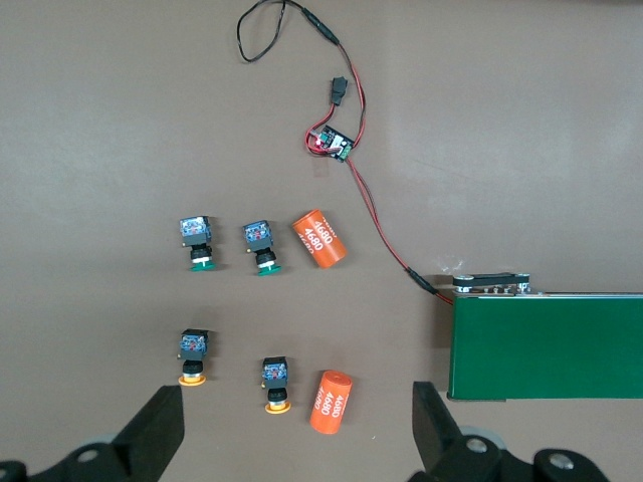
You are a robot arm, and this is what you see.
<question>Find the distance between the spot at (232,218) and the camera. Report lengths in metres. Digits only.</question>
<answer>0.583</answer>
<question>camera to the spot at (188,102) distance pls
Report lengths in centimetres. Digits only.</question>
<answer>56.1</answer>
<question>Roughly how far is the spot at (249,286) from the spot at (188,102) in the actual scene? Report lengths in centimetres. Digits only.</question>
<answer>28.4</answer>
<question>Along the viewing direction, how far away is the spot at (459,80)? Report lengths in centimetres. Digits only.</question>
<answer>57.2</answer>
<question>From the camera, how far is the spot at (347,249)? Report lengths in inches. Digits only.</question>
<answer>23.4</answer>
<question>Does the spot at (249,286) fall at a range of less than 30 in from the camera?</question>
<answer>Yes.</answer>
